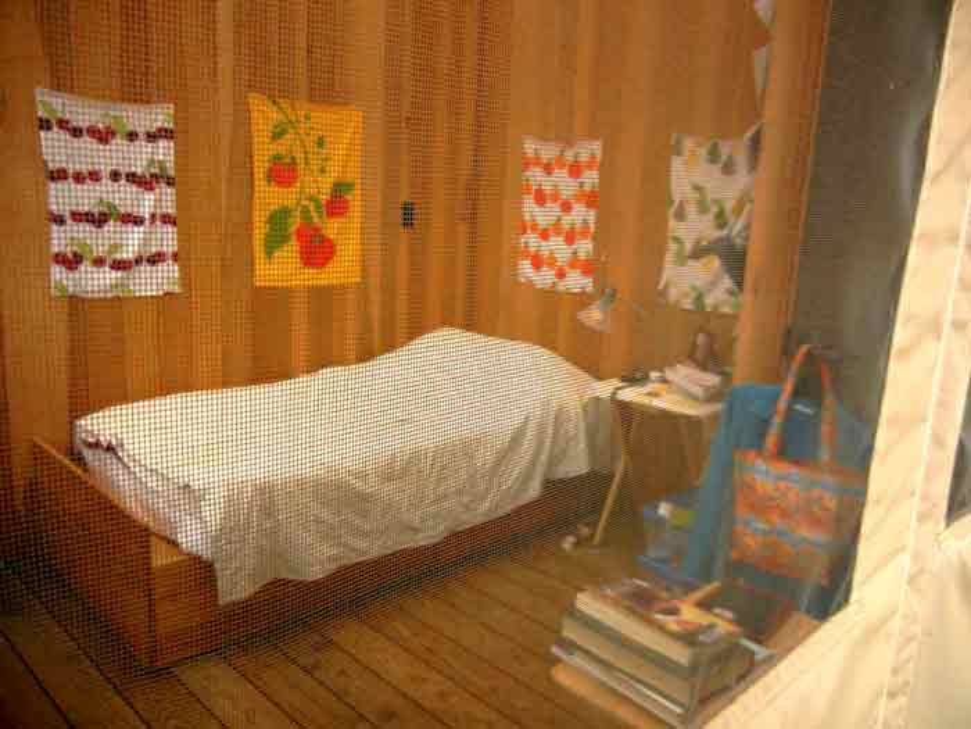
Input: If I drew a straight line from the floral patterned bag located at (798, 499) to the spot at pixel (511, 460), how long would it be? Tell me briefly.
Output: Estimated: 0.7 m.
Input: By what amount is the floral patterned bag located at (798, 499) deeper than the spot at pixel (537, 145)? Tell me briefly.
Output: Around 0.5 m deeper.
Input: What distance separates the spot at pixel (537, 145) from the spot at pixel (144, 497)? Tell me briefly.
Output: Looks like 0.9 m.
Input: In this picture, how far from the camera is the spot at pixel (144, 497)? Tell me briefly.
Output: About 1.5 m from the camera.
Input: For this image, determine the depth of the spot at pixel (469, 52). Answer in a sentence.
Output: Its depth is about 1.5 m.
